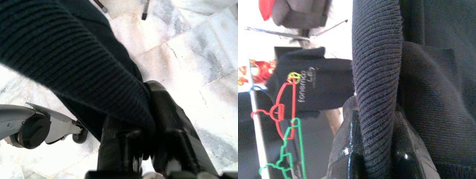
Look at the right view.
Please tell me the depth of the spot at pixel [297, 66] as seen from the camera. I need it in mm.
roughly 828 millimeters
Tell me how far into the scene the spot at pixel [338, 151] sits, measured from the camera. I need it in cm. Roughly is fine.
roughly 6 centimeters
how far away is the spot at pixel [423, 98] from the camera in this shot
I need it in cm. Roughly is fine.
roughly 9 centimeters
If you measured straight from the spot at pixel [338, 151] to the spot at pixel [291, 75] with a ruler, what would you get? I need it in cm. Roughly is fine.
roughly 84 centimeters
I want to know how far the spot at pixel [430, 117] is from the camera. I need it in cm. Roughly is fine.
roughly 9 centimeters
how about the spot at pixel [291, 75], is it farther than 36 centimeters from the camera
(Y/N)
Y
